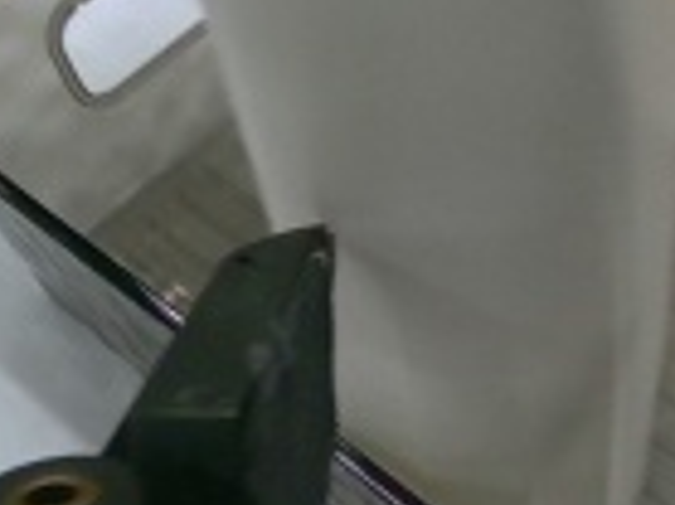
Q1. What distance is the point at x=230, y=216 from the camera at?
A1. Approximately 27 centimeters.

Q2. What distance is the point at x=7, y=458 from the camera at?
A2. Approximately 25 centimeters.

Q3. What distance is the point at x=152, y=50 from the camera at?
A3. Approximately 29 centimeters.

Q4. What distance is the point at x=662, y=371 from the camera at?
A4. Approximately 23 centimeters.

Q5. What distance is the point at x=16, y=16 from the camera at?
A5. Approximately 23 centimeters.

Q6. What distance is the point at x=16, y=274 from the camera at?
A6. Approximately 28 centimeters.

